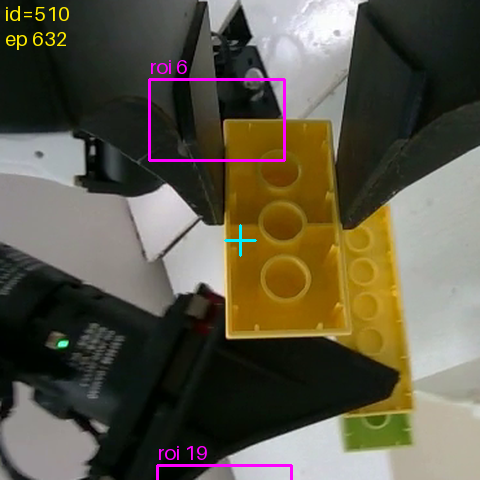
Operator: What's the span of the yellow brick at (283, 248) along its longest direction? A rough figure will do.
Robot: ~62 mm
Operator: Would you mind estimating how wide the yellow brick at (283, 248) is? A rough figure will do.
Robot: ~31 mm
